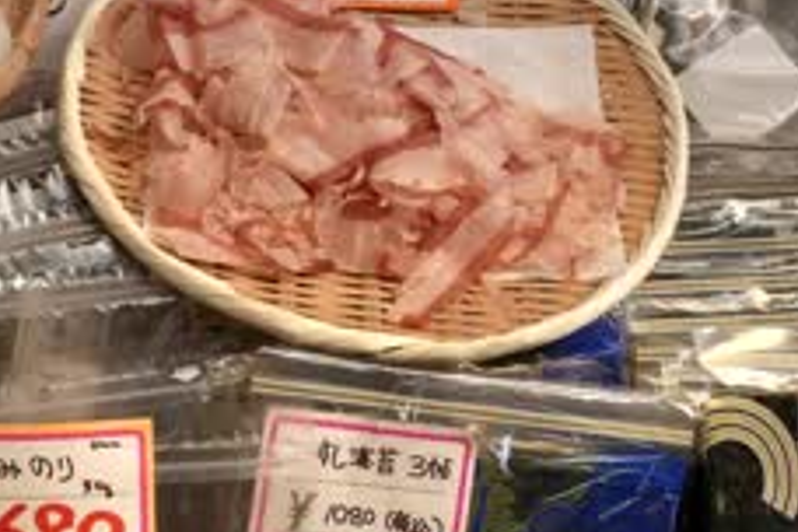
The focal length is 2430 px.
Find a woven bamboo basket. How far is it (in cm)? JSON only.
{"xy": [369, 299], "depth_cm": 100.3}
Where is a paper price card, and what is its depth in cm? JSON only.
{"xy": [36, 502], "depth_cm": 94.4}
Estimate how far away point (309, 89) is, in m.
1.042
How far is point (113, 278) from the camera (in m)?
1.004
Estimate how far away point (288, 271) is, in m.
1.004
